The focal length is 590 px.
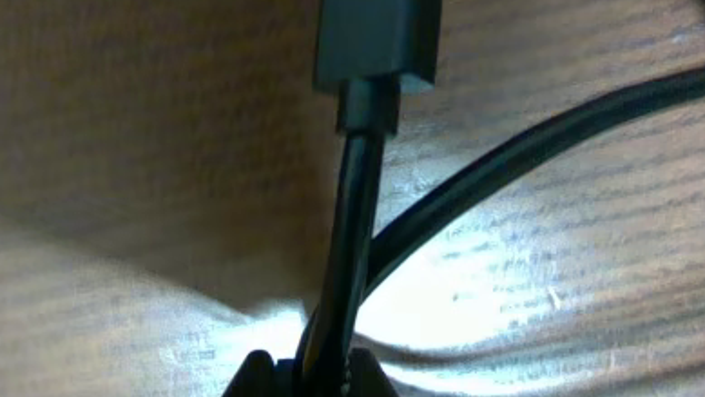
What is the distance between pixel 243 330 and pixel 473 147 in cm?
5.2

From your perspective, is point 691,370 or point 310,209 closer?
point 310,209

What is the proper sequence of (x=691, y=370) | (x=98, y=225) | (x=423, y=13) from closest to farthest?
(x=423, y=13) < (x=98, y=225) < (x=691, y=370)

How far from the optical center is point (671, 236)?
108mm

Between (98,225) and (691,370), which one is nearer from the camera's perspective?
(98,225)

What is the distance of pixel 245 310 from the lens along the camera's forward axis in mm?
106

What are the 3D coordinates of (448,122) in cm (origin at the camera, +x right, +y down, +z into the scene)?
(1.5, -1.2, 9.6)

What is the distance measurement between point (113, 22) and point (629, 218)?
0.299 ft

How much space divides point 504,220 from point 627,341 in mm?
38

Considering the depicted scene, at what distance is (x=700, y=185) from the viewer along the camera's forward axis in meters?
0.105

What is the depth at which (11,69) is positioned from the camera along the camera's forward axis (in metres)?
0.085

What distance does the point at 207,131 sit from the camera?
9.2 centimetres

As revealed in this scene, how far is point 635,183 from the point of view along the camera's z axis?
0.103 metres

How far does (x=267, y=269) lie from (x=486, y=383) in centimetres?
5.0

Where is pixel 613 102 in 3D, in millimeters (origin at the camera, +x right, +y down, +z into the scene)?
(40, -15, 93)

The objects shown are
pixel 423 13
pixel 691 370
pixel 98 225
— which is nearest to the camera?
pixel 423 13

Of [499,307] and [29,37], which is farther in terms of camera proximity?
[499,307]

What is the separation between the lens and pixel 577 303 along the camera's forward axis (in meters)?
0.112

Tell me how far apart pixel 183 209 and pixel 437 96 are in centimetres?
4.5

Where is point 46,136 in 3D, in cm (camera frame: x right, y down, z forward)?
(-4.9, -1.0, 9.0)

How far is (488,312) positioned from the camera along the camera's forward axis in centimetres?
11.1

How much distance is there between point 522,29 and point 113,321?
85 mm

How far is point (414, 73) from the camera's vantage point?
7.3 cm
